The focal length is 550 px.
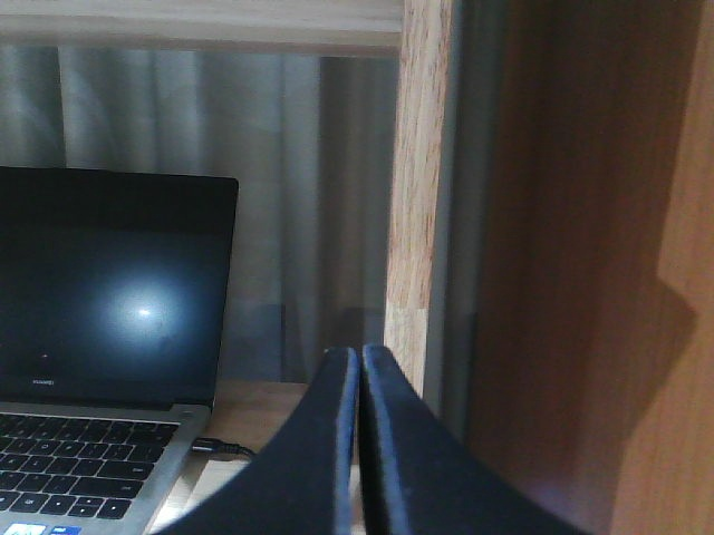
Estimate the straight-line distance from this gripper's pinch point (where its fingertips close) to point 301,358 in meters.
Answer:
0.564

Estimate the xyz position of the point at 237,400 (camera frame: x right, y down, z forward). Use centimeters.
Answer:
(-11.3, 14.5, 53.2)

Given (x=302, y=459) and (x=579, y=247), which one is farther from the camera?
(x=579, y=247)

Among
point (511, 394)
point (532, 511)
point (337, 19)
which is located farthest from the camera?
point (511, 394)

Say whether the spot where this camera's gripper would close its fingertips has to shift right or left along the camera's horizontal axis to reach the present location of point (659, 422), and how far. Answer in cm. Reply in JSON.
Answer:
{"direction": "right", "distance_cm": 18.5}

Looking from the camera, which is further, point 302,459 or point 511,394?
point 511,394

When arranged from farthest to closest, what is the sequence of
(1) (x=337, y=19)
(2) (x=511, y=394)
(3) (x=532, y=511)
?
1. (2) (x=511, y=394)
2. (1) (x=337, y=19)
3. (3) (x=532, y=511)

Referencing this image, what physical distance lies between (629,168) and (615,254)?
61mm

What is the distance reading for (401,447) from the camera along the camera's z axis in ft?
0.258

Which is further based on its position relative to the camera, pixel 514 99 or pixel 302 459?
pixel 514 99

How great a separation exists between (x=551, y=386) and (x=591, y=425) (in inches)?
2.84

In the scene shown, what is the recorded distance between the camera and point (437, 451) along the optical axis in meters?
0.077

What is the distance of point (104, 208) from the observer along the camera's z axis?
0.554m

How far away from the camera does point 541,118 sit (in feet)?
1.753

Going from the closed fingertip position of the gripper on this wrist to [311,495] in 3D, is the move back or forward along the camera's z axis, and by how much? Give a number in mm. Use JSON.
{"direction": "back", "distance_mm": 54}

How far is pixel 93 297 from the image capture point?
0.533 m

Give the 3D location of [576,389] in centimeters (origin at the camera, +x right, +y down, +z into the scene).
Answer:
(17.6, 11.2, 44.6)

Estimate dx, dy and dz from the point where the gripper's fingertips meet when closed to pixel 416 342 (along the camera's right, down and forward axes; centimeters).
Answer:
(2.9, 1.5, 14.5)

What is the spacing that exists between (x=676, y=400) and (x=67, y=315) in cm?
50.1

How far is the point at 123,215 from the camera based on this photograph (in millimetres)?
553

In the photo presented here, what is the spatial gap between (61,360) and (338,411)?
50.9 cm

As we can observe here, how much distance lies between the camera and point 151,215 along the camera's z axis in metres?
0.555

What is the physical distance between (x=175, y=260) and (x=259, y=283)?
0.127m

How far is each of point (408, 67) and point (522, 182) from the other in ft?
1.243

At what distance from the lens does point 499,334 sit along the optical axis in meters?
0.656

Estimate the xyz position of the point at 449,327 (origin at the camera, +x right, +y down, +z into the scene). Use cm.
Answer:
(12.3, 10.3, 73.0)

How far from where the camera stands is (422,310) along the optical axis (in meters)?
0.263
